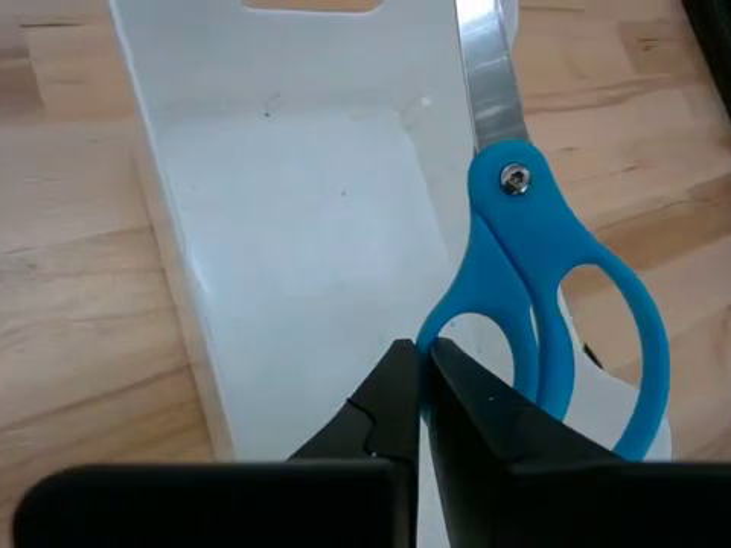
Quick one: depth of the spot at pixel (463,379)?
roughly 8.2 cm
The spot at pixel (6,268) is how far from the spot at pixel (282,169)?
roughly 10.3 cm
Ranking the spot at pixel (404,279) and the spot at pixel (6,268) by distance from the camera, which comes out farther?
the spot at pixel (404,279)
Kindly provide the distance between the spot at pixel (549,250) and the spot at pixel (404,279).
roughly 11.9 cm
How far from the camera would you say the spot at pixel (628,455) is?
roughly 10.9 cm
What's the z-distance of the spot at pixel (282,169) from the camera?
roughly 20.8 cm
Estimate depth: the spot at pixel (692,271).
roughly 32.5 cm
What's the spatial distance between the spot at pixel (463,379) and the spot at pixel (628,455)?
roughly 5.6 cm
